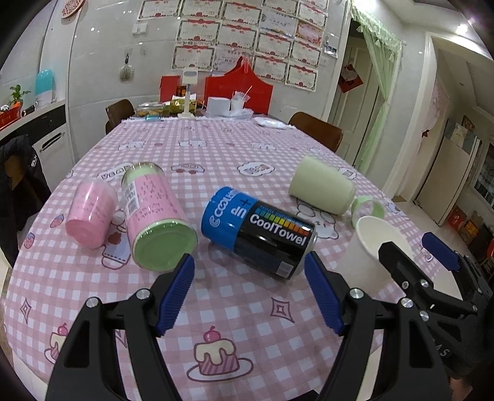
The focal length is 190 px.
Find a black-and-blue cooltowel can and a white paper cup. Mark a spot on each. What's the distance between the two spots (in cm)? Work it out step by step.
Black-and-blue cooltowel can: pixel (261, 233), depth ≈ 17.5 cm
White paper cup: pixel (361, 267), depth ≈ 14.2 cm
Difference across the image ≈ 9.3 cm
Depth difference = 17.5 − 14.2 = 3.3 cm
Total distance = √(difference across the image² + depth difference²) = √(9.3² + 3.3²) = 9.9 cm
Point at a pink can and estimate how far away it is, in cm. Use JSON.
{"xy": [93, 206], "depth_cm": 16.6}
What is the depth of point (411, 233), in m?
0.320
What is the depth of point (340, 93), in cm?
188.9
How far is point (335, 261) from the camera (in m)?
0.233
